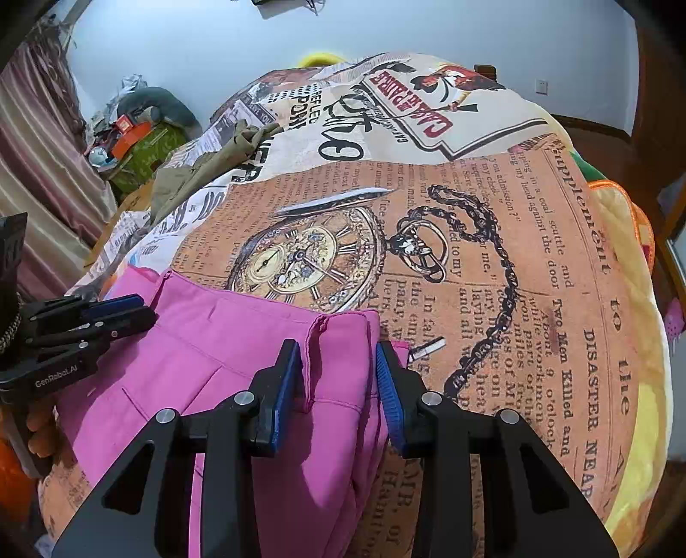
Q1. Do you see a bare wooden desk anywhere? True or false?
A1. False.

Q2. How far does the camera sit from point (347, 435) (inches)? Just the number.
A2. 3.5

